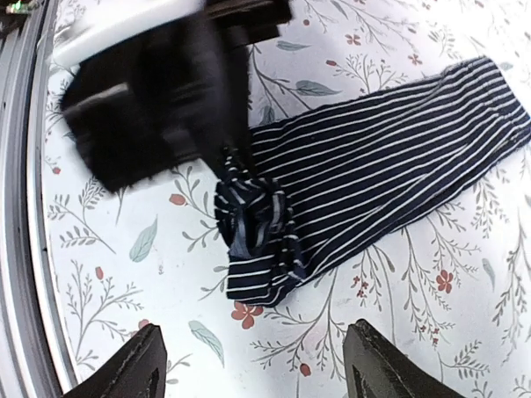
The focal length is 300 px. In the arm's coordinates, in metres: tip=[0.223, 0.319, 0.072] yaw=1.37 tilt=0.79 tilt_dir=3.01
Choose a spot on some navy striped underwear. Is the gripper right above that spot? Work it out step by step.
Navy striped underwear: at (353, 170)
Spot straight below the gripper: (263, 319)
Error right in the picture ~ 0.058 m
Error up in the picture ~ 0.085 m
Picture right, in the arm's axes = (cos(yaw), sin(yaw)) = (cos(1.37), sin(1.37)) = (0.199, 0.980)
Picture up, in the arm's axes = (-sin(yaw), cos(yaw)) = (-0.980, 0.199)
Move = error right * picture right + error up * picture up = 0.058 * (0.199, 0.980) + 0.085 * (-0.980, 0.199) = (-0.072, 0.074) m
Target = tip + move = (0.223, 0.319) + (-0.072, 0.074) = (0.151, 0.393) m
Distance to move = sqrt((-0.072)**2 + 0.074**2) = 0.103 m
Lined up (within 0.02 m)? 0.103 >= 0.02, so no
